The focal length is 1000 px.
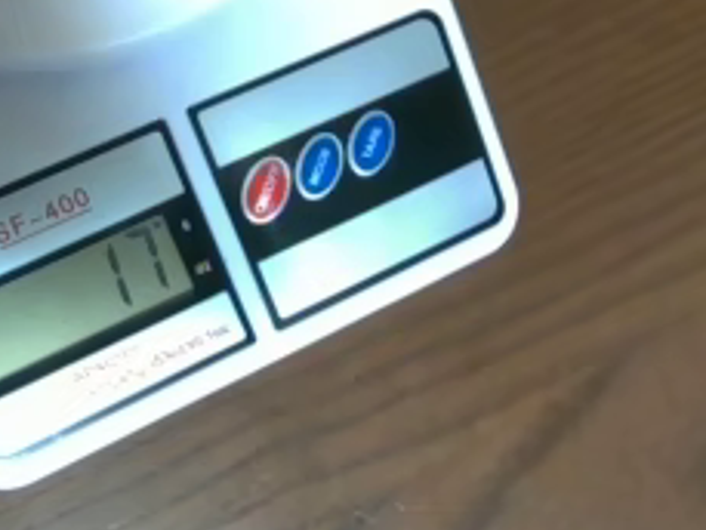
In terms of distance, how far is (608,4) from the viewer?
29.4 centimetres

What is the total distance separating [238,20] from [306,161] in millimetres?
36

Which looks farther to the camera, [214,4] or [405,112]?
[405,112]

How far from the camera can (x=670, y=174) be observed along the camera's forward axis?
298 mm

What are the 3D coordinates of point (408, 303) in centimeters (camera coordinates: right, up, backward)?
(1.3, -1.0, -26.5)

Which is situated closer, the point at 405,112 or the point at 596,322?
the point at 405,112

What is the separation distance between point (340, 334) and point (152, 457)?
0.187 feet

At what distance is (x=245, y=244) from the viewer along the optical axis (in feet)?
0.759

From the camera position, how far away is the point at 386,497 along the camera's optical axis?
0.848 feet

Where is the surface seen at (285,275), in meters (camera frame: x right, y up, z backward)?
(-0.017, -0.003, -0.236)

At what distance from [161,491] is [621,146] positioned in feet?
0.518

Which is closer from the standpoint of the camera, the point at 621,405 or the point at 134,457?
the point at 134,457

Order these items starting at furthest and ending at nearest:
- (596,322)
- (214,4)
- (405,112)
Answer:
(596,322), (405,112), (214,4)

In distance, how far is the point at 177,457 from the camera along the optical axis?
9.41 inches

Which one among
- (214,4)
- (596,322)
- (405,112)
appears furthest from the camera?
(596,322)

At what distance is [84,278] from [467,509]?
119 millimetres

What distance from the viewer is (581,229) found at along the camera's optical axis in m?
0.286

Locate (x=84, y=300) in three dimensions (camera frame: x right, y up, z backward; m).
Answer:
(-0.060, -0.008, -0.216)

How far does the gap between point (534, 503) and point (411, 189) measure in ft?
0.305

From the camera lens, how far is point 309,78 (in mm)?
237

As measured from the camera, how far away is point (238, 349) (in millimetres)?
232

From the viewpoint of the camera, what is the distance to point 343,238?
24.2 centimetres

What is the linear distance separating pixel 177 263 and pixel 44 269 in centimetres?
3.0
